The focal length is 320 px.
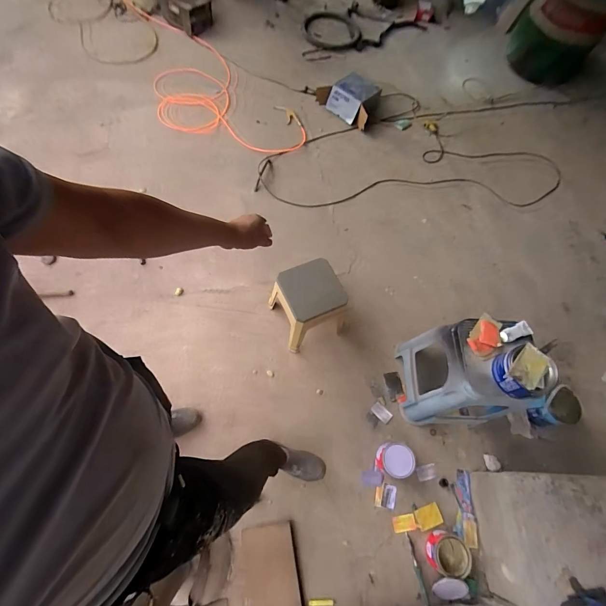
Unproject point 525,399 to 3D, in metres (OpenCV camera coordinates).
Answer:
(0.702, 0.305, 1.022)

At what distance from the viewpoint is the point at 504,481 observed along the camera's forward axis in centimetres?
118.4

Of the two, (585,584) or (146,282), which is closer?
(585,584)

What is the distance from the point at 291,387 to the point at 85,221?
1169 mm

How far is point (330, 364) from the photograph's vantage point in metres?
1.493

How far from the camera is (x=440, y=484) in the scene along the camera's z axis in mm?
1317

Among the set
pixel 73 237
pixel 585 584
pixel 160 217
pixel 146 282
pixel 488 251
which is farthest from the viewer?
pixel 488 251

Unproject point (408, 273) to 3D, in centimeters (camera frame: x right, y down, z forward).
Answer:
(56.1, -15.5, 172.5)

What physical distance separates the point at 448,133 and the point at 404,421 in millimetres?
1764

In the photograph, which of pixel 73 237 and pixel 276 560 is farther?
pixel 276 560

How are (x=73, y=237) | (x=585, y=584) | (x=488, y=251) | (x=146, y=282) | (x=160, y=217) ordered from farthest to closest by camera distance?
(x=488, y=251) > (x=146, y=282) > (x=585, y=584) > (x=160, y=217) > (x=73, y=237)

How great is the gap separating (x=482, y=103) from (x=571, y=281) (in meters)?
1.296

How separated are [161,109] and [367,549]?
2.506 meters

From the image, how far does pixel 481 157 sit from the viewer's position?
6.631 ft

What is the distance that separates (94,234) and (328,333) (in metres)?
1.213

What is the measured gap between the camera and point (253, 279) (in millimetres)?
1639

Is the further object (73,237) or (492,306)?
(492,306)

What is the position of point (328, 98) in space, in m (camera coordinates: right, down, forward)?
(0.161, -1.299, 2.061)

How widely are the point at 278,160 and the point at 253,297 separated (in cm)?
89.1

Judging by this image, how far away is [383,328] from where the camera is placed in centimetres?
160.5

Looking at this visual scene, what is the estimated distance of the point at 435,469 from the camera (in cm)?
133.8

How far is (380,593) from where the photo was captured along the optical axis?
3.811ft

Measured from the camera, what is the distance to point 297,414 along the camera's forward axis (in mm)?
1394
